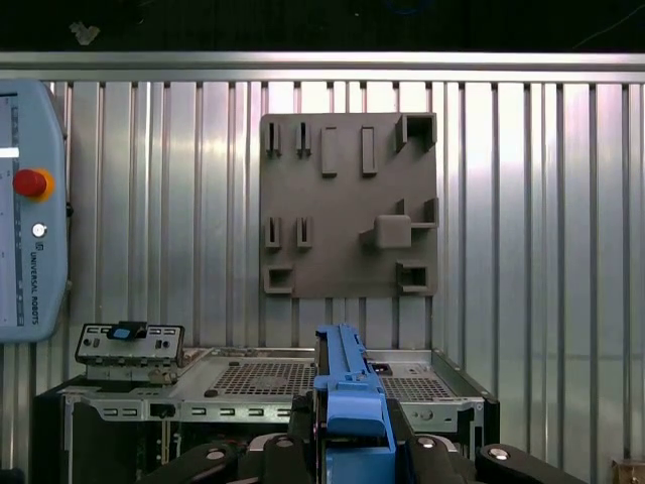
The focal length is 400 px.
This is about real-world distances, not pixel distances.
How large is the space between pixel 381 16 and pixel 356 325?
3.929 feet

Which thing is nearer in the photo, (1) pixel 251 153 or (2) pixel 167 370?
(2) pixel 167 370

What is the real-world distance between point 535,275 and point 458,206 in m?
0.126

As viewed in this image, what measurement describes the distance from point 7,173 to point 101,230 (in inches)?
4.37

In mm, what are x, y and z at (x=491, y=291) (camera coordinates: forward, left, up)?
(476, -202, -54)

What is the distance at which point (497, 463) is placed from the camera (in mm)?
99

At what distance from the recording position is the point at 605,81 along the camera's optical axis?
0.478m

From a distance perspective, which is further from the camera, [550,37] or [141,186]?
[550,37]

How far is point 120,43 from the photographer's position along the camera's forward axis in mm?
1304

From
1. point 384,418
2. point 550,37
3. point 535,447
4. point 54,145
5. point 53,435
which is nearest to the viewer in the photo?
point 384,418

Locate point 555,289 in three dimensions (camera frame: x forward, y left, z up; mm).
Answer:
(477, -281, -52)

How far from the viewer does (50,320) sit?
17.13 inches

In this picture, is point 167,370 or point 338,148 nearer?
point 167,370

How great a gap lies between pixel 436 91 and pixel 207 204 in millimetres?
308

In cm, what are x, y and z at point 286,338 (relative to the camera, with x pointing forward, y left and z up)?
(47.5, 4.3, -10.9)

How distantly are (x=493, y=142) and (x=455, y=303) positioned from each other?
199 mm

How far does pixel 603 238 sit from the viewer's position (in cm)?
47.8

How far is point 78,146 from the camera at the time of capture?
478 millimetres

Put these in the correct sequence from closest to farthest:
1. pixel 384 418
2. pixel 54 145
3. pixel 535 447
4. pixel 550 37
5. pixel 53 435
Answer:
1. pixel 384 418
2. pixel 53 435
3. pixel 54 145
4. pixel 535 447
5. pixel 550 37

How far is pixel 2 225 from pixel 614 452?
75.8cm

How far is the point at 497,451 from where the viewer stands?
0.104 metres

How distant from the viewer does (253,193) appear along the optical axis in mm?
477

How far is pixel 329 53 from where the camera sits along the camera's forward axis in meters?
0.478
